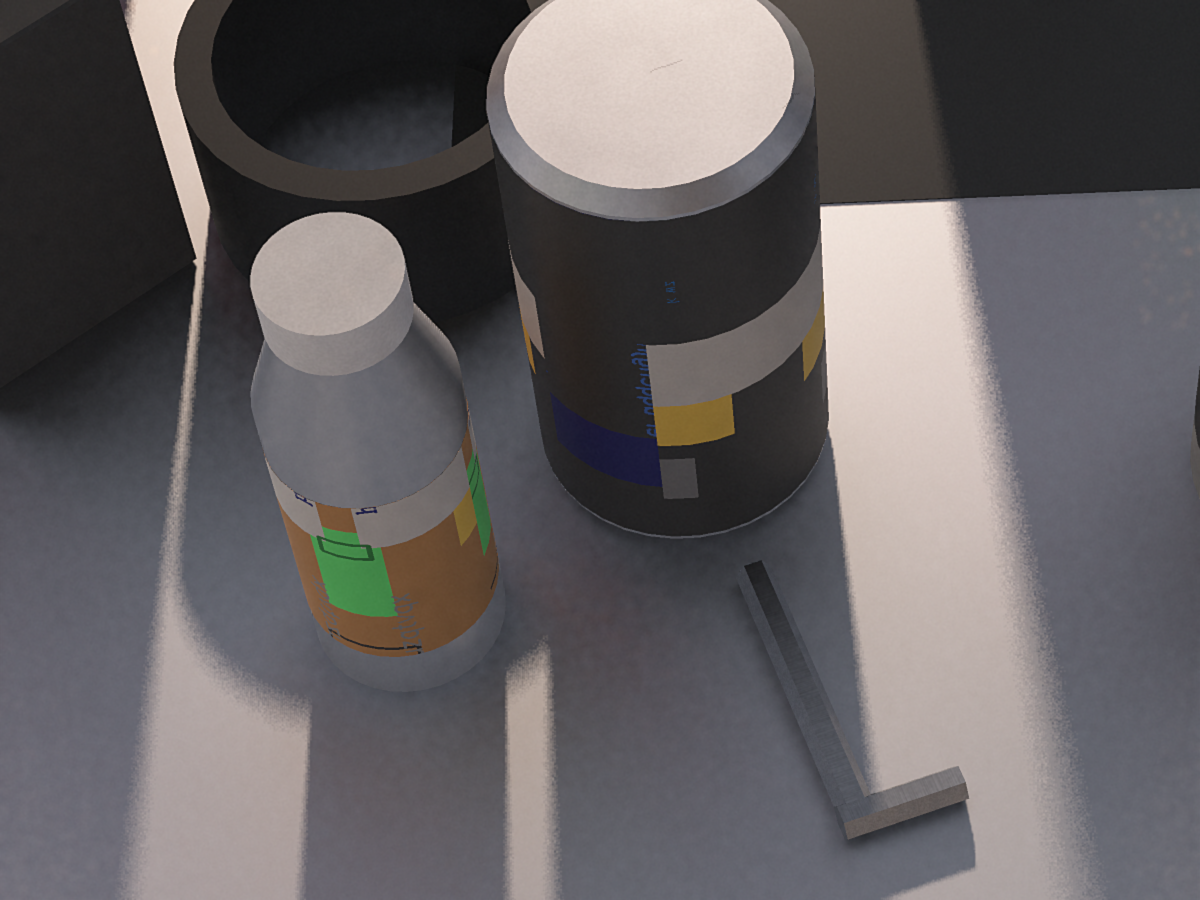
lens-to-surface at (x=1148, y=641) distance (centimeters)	69.7
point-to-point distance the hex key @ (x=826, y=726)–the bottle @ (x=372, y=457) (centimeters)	12.0
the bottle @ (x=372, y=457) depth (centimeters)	63.4
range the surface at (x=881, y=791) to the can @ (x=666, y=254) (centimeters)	12.6
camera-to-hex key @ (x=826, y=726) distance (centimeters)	68.3
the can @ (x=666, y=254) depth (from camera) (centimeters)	63.3
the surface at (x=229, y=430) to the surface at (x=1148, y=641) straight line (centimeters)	21.7
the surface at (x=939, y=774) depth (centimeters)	67.5
